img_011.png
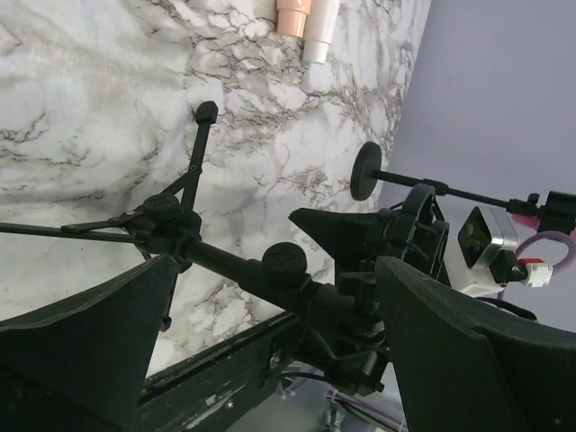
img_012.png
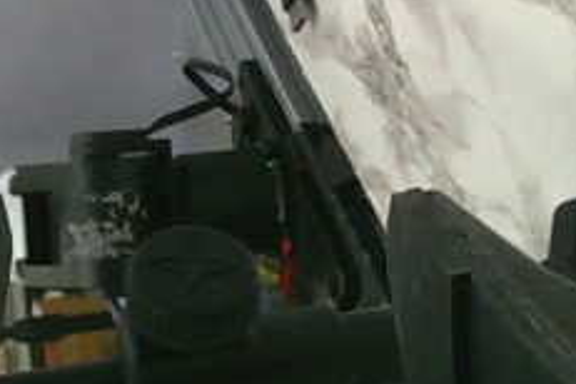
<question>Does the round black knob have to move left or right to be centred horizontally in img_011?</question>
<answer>right</answer>
